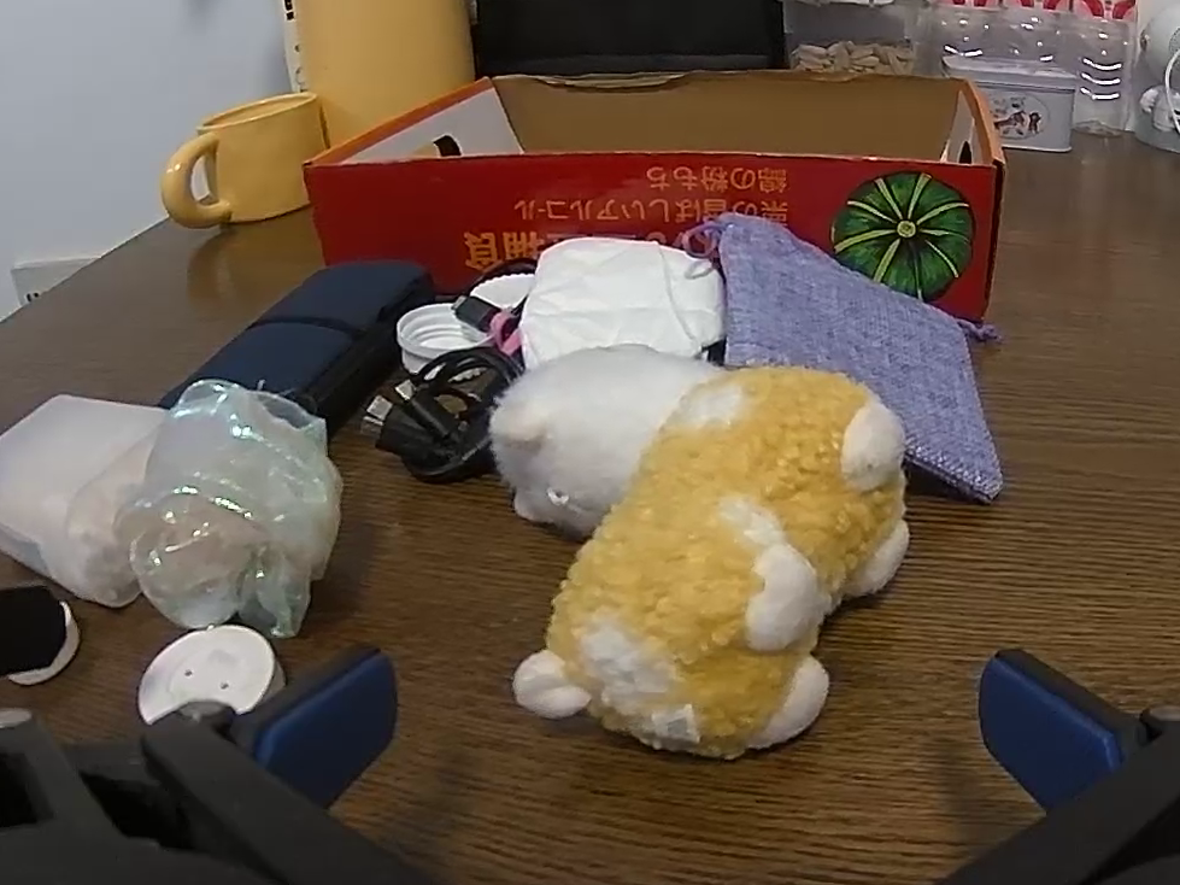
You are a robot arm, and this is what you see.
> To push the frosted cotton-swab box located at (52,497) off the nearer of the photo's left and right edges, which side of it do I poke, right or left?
right
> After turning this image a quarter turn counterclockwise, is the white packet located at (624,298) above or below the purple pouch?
below
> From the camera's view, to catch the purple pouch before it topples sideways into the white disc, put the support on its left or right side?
left
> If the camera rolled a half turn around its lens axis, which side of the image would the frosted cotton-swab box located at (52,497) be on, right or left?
right
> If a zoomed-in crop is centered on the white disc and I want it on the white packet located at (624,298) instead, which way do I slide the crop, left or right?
right
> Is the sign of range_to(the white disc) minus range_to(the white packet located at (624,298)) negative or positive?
negative
